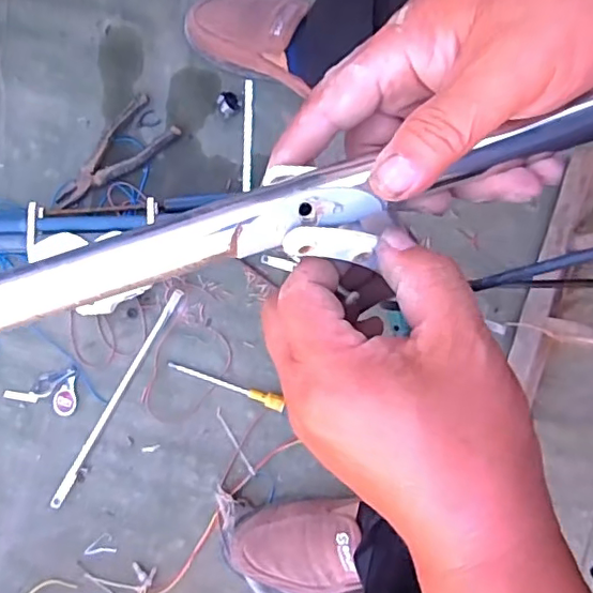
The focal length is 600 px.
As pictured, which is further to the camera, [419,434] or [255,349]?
[255,349]

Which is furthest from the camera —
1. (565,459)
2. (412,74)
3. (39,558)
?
(565,459)

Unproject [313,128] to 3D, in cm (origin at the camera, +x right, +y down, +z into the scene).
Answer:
(0.6, -7.0, 25.2)

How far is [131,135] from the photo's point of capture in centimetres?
68.8

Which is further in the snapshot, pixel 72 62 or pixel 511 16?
pixel 72 62

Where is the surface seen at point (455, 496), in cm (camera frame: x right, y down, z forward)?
(5.3, 6.8, 22.2)

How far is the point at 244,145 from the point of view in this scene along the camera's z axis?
2.303ft

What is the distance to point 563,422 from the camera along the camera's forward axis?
2.461 ft

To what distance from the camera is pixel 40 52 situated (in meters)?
0.677

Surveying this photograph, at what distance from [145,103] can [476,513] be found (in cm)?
60.4

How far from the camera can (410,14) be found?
23.5cm

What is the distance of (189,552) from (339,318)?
54.1cm

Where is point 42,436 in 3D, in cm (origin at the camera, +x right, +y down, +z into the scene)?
(-29.5, 16.2, 66.1)

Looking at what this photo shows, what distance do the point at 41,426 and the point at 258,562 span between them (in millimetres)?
286

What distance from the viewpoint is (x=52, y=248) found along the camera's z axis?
625 mm

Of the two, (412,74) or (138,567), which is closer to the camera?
(412,74)

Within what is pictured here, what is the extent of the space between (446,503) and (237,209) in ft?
0.438

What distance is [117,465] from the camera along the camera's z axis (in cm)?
67.3

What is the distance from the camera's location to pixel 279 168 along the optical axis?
258mm

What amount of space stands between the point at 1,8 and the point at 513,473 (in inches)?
29.16

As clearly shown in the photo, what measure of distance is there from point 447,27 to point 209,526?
600mm

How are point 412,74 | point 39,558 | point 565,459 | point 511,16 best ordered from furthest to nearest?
point 565,459 → point 39,558 → point 412,74 → point 511,16

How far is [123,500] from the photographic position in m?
0.674
